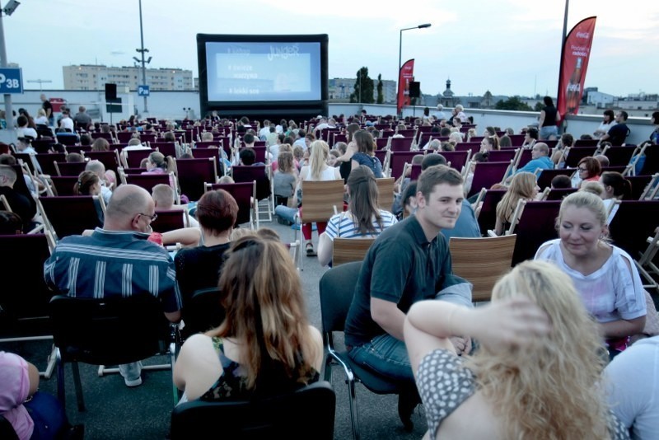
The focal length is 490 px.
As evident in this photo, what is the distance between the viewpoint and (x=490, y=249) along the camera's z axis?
3.20 meters

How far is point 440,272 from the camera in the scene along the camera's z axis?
2.46m

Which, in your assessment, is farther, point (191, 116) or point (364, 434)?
point (191, 116)

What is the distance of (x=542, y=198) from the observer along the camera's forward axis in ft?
16.6

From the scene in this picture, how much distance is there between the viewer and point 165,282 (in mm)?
2539

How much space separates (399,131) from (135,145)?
22.4ft

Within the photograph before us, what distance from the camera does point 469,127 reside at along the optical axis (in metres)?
16.1

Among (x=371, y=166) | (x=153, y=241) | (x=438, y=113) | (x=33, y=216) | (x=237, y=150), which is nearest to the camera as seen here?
(x=153, y=241)

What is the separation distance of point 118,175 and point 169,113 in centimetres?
2664

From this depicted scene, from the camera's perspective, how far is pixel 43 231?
5035 mm

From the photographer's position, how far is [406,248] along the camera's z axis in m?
2.16

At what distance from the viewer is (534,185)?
14.7ft

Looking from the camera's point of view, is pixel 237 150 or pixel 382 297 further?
pixel 237 150

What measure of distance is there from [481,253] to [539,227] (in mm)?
1184

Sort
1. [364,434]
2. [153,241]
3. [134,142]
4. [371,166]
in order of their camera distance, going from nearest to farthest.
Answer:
[364,434] → [153,241] → [371,166] → [134,142]

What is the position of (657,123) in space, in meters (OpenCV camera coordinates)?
(6.47, -1.91, 9.69)

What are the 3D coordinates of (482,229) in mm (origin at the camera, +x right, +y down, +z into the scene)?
(1599, 99, 5141)

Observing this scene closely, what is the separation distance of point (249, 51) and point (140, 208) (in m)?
22.8

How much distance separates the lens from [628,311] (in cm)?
238

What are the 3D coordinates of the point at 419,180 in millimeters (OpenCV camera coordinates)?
(455, -197, 2479)

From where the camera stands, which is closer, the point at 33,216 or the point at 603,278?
the point at 603,278

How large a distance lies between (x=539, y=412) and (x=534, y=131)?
31.6 ft

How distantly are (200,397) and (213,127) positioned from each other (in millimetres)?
15570
